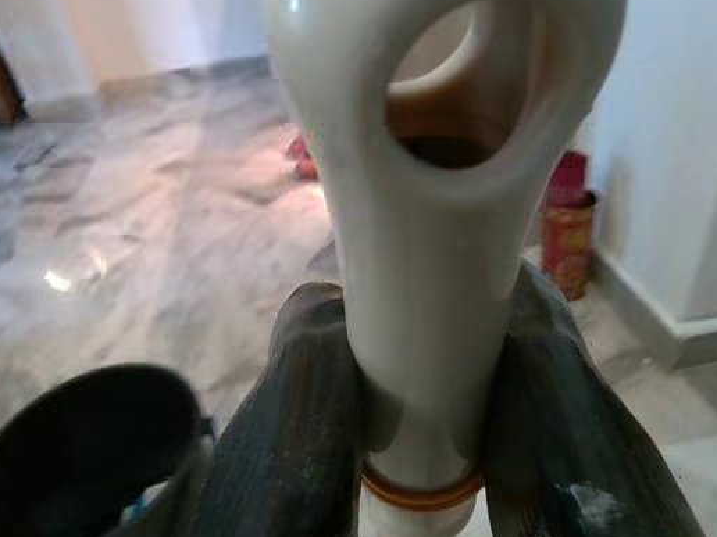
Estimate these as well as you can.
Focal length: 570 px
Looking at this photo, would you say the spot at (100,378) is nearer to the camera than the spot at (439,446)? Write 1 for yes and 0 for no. 0
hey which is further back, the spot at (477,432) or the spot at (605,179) the spot at (605,179)
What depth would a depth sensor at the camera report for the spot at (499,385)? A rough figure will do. 75 millimetres
